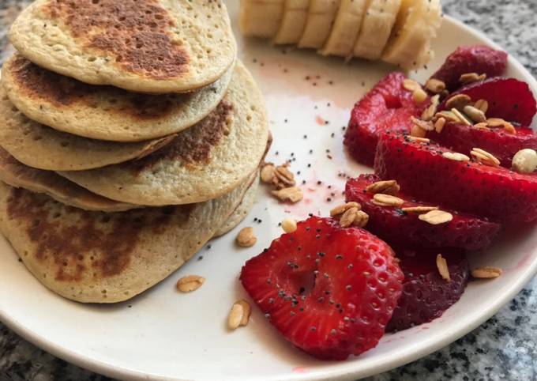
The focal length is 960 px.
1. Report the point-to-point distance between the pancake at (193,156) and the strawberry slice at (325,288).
approx. 2 inches
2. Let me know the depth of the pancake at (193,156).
approx. 11 inches
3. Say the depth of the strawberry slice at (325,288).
approx. 10 inches
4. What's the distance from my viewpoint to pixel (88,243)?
approx. 11 inches
